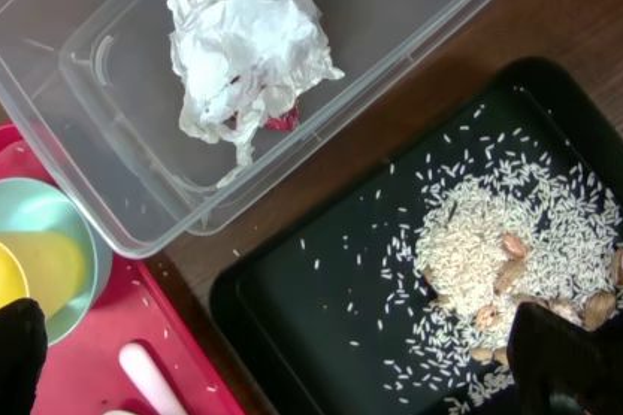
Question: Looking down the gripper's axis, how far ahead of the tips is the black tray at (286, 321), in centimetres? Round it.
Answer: 19 centimetres.

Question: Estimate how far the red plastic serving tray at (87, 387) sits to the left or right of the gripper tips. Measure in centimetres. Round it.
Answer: Left 15 centimetres.

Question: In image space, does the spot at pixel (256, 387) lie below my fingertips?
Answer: Yes.

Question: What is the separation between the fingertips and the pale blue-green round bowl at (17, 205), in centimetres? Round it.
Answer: 33 centimetres.

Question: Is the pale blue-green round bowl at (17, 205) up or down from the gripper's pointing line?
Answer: Down.

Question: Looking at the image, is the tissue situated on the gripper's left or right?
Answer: Left.

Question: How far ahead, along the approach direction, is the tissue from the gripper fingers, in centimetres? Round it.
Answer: 24 centimetres.

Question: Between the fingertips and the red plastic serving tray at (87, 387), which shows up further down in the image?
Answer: The red plastic serving tray at (87, 387).

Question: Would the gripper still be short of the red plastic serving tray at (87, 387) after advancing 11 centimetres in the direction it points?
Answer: Yes.

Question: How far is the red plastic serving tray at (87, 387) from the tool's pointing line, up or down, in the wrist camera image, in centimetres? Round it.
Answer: Down 25 centimetres.

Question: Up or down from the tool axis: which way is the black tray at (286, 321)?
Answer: Down.

